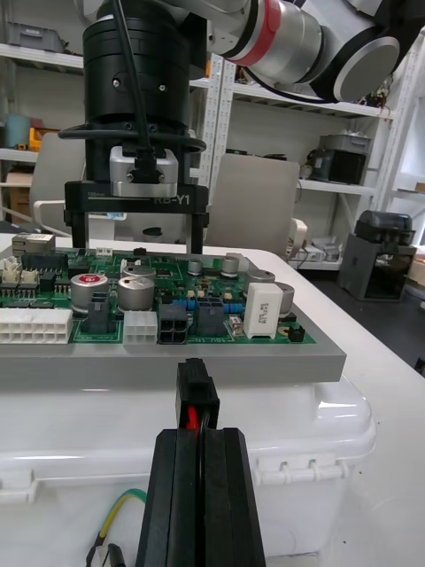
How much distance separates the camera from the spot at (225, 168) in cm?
The range from the camera to the spot at (225, 168) is 188.5 cm.

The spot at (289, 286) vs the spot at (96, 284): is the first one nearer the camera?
No.

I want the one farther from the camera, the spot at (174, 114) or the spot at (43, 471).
Of the spot at (174, 114) and the spot at (43, 471), the more distant from the viewpoint is the spot at (174, 114).

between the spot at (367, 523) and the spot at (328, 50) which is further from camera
Of the pair the spot at (367, 523) and the spot at (328, 50), the one farther out is the spot at (328, 50).

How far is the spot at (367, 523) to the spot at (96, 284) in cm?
The straight-line distance between the spot at (367, 523) and the spot at (96, 284) is 24.8 cm.

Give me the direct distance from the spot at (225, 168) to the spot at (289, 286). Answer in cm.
From the spot at (225, 168) to the spot at (289, 286) it is 179.7 cm.

